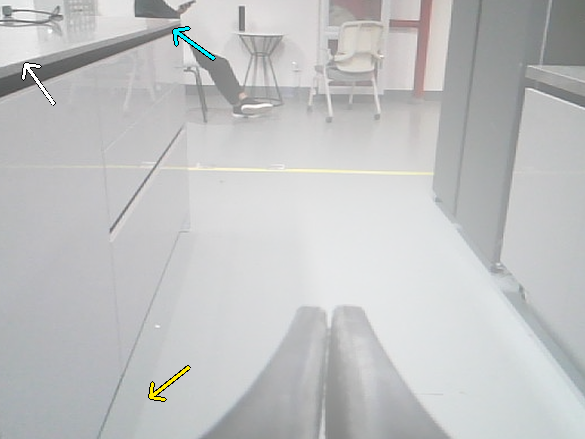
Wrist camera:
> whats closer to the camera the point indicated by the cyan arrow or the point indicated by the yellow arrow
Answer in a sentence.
For the point indicated by the cyan arrow versus the point indicated by the yellow arrow, closer to the camera is the point indicated by the yellow arrow.
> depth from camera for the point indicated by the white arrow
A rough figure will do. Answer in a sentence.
As far as I can tell, the point indicated by the white arrow is 0.8 m from the camera.
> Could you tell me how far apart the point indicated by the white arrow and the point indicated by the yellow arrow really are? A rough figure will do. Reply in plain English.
Straight-line distance, the point indicated by the white arrow to the point indicated by the yellow arrow: 1.0 m.
